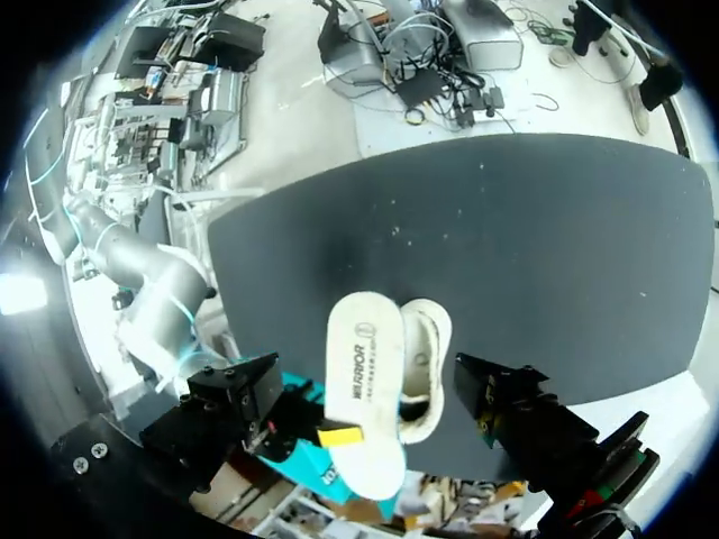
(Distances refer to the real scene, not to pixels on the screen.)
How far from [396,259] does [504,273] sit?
147 mm

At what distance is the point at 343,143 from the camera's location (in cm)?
104.0

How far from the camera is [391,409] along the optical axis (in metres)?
0.17

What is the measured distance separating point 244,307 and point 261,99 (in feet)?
5.15

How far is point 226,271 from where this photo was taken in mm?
552

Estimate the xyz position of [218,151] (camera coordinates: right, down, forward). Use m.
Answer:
(-1.208, -1.025, 1.470)

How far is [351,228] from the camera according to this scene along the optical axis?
34.2 centimetres

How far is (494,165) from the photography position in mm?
227

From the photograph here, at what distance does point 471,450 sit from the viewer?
349mm

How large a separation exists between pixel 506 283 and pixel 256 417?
28.9 cm

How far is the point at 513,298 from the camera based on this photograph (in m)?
0.26

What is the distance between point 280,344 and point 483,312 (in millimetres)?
433

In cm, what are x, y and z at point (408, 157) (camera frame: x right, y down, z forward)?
(5.4, -15.2, 27.5)

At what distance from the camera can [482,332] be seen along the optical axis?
0.29 m

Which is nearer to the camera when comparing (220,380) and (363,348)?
(220,380)

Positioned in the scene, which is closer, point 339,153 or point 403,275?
point 403,275

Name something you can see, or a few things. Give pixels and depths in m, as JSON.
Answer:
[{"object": "shoe", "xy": [429, 354], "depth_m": 0.282}, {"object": "insole", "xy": [362, 393], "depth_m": 0.183}]

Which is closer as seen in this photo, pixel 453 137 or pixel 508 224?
pixel 508 224
